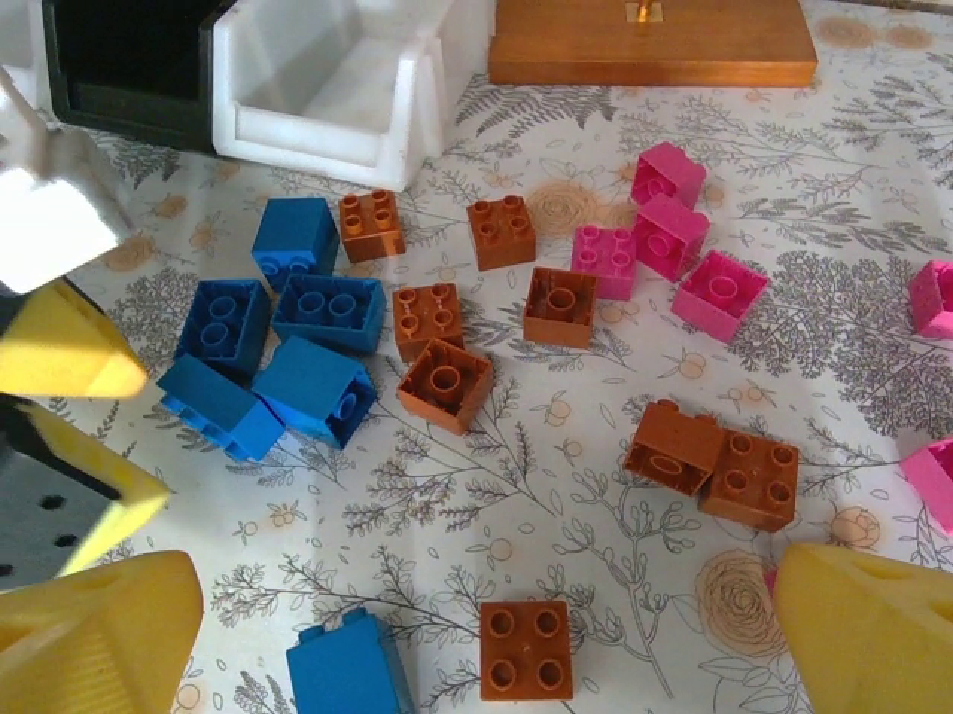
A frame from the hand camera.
In a vertically flipped version of this photo, is the blue brick located at (x=210, y=402) on the right or left?
left

With pixel x growing to the right, is the x of the brown-orange lego located at (x=524, y=635) minus the x of the blue brick located at (x=210, y=402) positive or negative?
positive

Cropping away the lower part of the picture bit by bit, which of the brown-orange lego located at (x=524, y=635) or the blue brick located at (x=210, y=402) is the last to remain?
the blue brick

